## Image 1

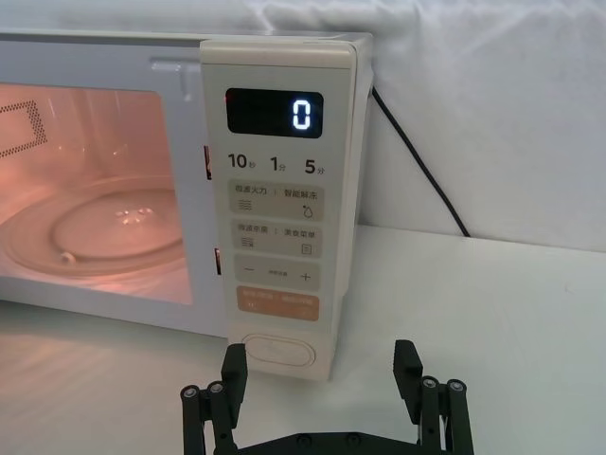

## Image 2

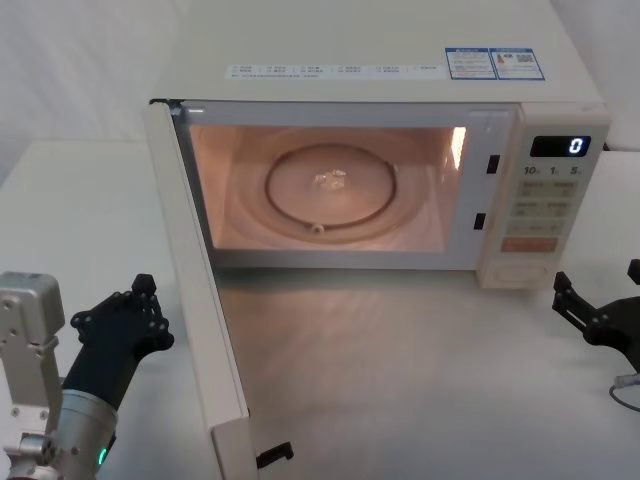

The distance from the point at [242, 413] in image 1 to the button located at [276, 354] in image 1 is 5.4 centimeters.
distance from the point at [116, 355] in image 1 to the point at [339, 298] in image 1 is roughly 21.0 centimeters
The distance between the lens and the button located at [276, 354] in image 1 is 28.8 centimeters.
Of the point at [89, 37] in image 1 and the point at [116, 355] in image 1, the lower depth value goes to the point at [89, 37] in image 1.
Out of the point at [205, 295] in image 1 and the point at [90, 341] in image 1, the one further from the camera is the point at [90, 341] in image 1.
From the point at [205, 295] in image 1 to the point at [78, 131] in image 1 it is 39.5 centimeters.
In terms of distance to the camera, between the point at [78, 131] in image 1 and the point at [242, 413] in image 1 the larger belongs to the point at [78, 131] in image 1.
